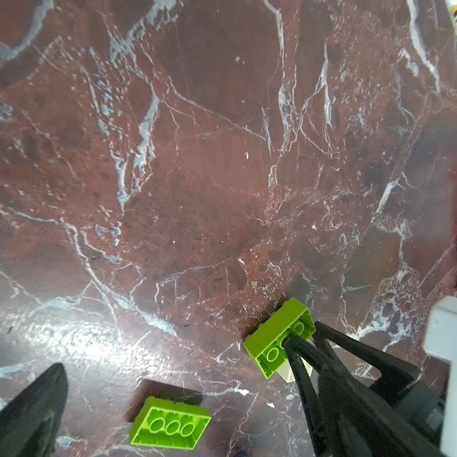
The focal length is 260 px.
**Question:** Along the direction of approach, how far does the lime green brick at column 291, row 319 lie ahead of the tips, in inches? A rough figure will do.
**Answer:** 4 inches.

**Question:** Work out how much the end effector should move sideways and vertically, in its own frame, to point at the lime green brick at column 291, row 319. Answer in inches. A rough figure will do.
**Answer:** Right 3 inches, then down 3 inches.

